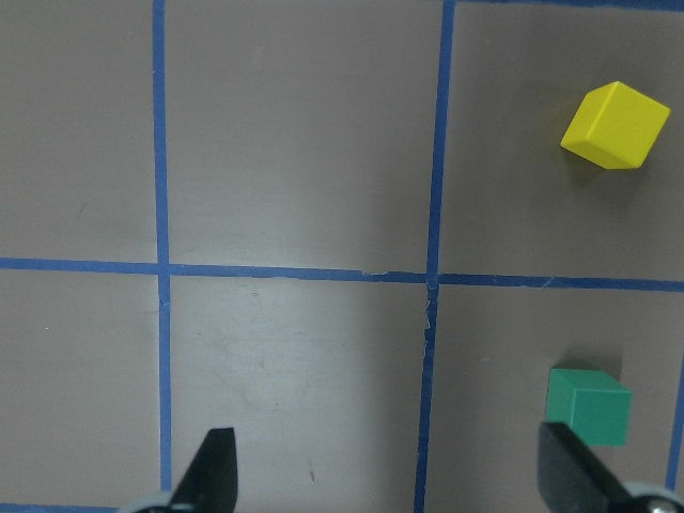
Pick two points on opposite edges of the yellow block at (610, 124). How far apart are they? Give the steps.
Real span ≈ 6.5 cm
Opposite edges: (579, 108), (651, 146)
Span in the image = √((651 − 579)² + (146 − 108)²) = 81 px
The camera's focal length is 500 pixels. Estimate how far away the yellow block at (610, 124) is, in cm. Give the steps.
Distance = focal length × real span / span in the image = 500 × 6.5 / 81 = 40.1 cm
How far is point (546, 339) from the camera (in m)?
0.455
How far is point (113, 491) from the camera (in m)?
0.474
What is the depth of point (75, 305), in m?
0.448
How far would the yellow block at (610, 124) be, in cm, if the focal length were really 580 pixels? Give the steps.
Distance = focal length × real span / span in the image = 580 × 6.5 / 81 = 46.5 cm
